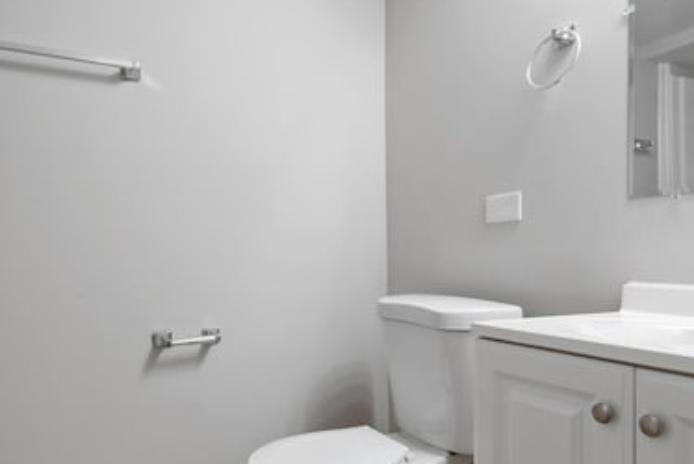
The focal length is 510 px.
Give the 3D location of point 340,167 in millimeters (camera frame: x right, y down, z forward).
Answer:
(-38, -234, 1939)

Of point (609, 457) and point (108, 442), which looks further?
point (108, 442)

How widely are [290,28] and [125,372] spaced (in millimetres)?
1293

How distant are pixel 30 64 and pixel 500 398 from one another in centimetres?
147

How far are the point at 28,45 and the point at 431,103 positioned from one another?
1.27m

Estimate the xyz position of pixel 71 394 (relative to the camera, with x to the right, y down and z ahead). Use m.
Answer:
(-0.82, 0.48, 1.39)

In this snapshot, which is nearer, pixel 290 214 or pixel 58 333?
pixel 58 333

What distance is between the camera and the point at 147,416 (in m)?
1.51

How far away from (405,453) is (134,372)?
2.75ft

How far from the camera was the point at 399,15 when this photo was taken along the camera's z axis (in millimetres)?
2001

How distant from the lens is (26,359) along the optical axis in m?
1.34

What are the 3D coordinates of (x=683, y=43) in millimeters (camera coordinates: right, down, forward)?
(716, -402, 1245)

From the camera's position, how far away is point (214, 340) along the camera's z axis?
158 cm

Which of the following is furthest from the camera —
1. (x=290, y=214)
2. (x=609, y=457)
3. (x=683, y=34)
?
(x=290, y=214)

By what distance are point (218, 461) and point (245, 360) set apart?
1.12 feet

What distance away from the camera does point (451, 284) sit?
1736 mm

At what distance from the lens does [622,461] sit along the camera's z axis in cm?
79

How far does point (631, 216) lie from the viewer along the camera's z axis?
4.25 feet

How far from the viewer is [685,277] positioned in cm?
119

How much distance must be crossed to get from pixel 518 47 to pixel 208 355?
4.32 feet

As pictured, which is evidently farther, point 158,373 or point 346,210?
point 346,210

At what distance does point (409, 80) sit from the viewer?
1.94 m

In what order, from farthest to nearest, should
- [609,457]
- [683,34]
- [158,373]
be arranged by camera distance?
[158,373]
[683,34]
[609,457]
